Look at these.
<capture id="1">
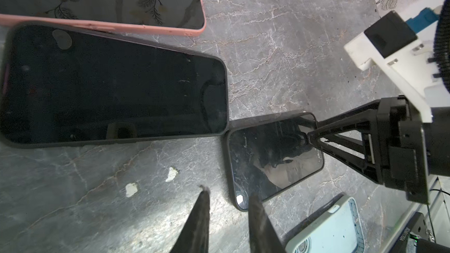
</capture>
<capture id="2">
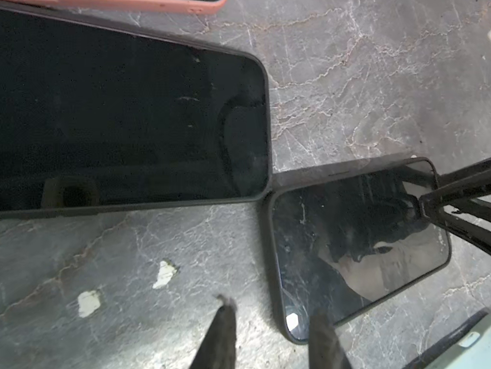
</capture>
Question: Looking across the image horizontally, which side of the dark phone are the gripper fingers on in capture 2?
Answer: Right.

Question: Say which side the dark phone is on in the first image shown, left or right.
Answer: Left.

